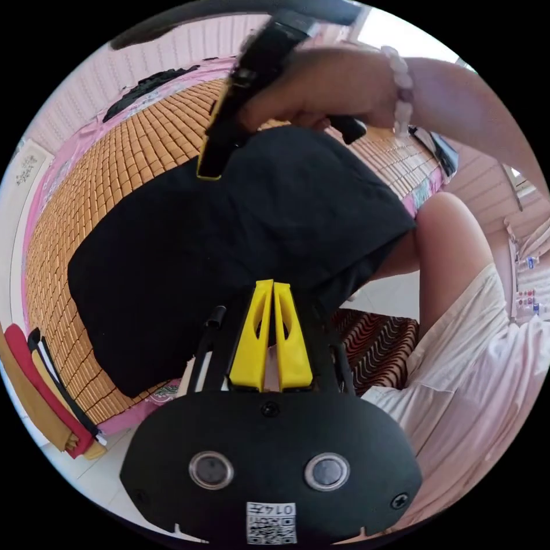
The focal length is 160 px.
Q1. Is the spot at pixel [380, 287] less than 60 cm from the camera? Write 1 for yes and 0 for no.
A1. 0

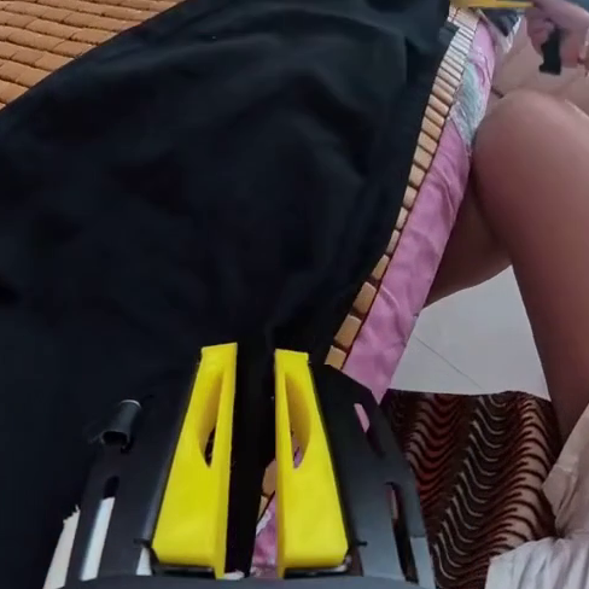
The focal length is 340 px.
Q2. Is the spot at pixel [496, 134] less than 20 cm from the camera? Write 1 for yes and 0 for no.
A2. 0

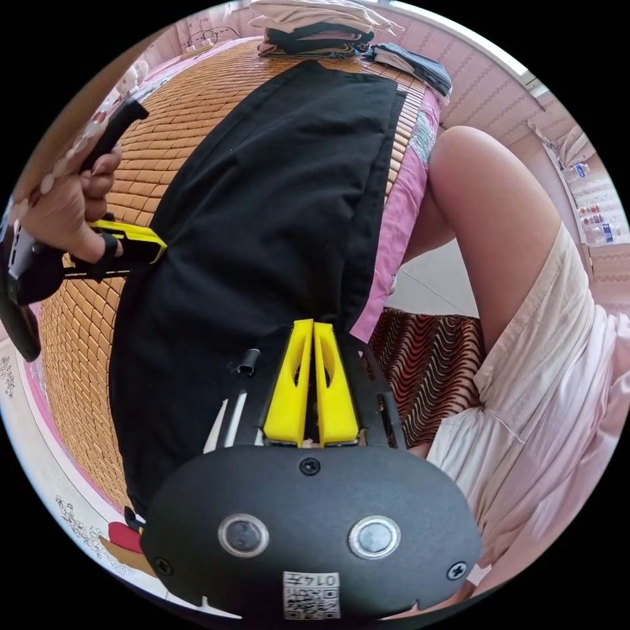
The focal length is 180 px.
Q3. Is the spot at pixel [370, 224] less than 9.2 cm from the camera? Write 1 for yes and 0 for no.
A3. 0

